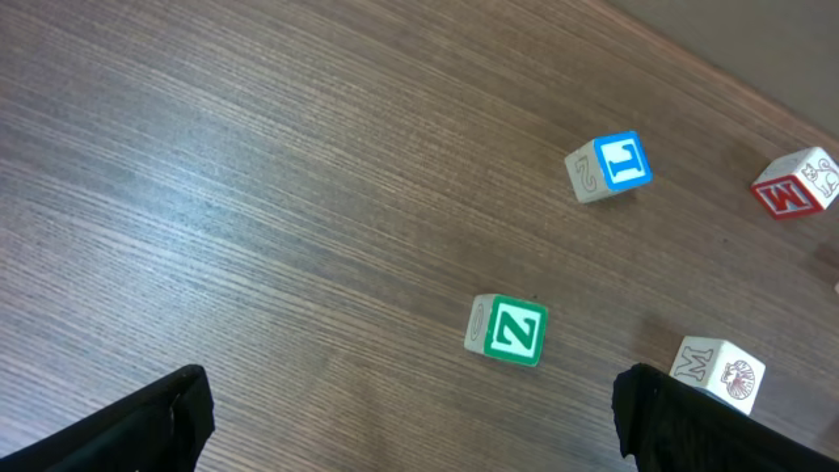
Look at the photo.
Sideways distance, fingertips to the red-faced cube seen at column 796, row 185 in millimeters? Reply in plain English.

Centering the tool tip on the red-faced cube seen at column 796, row 185 calls for a sideways translation of 236 millimeters to the right.

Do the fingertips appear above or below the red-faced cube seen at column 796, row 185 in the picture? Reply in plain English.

The fingertips appear below the red-faced cube seen at column 796, row 185 in the picture.

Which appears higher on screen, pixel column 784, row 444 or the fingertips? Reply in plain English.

In the picture, the fingertips appear higher than pixel column 784, row 444.

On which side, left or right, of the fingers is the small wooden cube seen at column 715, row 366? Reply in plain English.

The side of the gripper that the small wooden cube seen at column 715, row 366 is on is the right.

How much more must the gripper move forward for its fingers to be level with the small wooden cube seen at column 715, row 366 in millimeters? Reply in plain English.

The remaining forward travel before the fingers are even with the small wooden cube seen at column 715, row 366 is 105 millimeters.

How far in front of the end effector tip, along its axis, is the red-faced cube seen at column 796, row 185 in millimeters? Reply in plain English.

Moving straight along its axis, the tool tip reaches the level of the red-faced cube seen at column 796, row 185 after 181 millimeters.

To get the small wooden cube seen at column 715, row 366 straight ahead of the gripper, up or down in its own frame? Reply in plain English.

To aim directly at the small wooden cube seen at column 715, row 366, the end effector must shift, in its own frame, down.

